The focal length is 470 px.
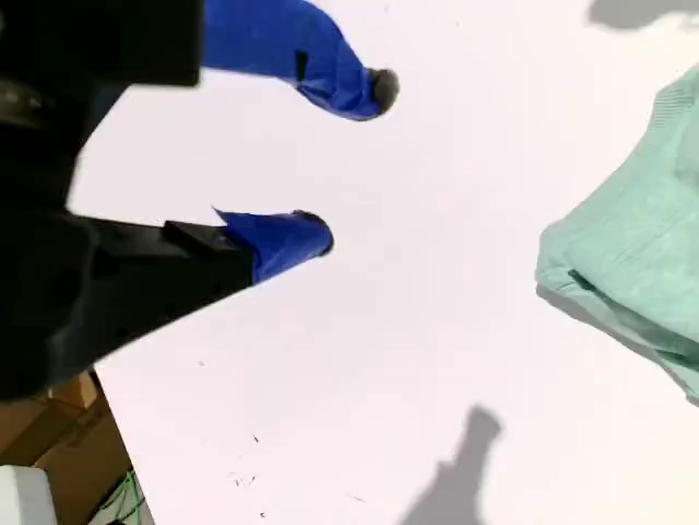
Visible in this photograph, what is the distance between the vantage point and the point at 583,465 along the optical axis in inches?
6.83

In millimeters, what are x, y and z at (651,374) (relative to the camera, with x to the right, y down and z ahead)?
(97, 47, 168)

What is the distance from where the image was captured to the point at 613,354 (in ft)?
0.582

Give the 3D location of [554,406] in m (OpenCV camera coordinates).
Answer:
(0.070, 0.066, 0.186)

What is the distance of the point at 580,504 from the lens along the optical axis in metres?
0.170

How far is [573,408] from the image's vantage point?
181 millimetres

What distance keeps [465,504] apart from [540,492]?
32mm

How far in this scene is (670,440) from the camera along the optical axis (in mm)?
160

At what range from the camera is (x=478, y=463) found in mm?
197

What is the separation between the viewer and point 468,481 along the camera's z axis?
19.8 centimetres

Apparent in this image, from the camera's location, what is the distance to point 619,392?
0.173m

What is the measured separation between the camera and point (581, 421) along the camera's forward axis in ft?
0.584

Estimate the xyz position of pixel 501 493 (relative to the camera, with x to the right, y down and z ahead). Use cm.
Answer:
(5.0, 10.4, 18.8)
